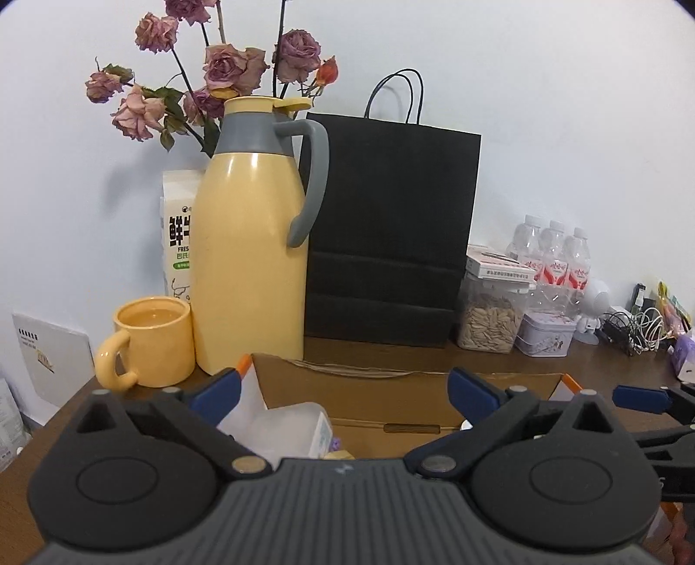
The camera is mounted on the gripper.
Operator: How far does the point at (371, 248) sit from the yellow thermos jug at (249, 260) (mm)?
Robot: 199 mm
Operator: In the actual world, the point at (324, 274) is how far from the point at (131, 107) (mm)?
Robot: 350 mm
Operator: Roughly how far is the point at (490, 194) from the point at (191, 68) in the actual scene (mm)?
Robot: 613 mm
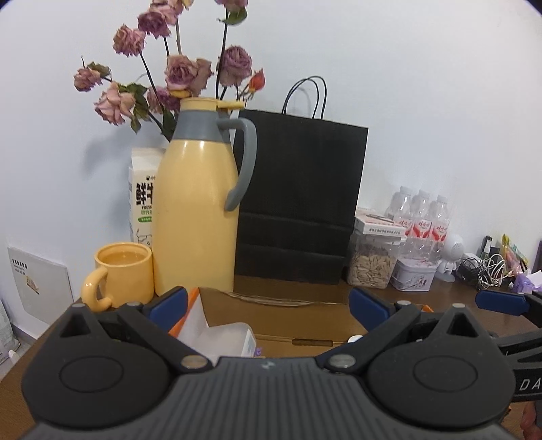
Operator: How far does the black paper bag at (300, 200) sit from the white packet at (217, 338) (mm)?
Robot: 314 mm
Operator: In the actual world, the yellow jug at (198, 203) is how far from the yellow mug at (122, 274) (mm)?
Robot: 152 mm
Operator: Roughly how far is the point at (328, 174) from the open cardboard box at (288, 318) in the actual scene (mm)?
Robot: 279 mm
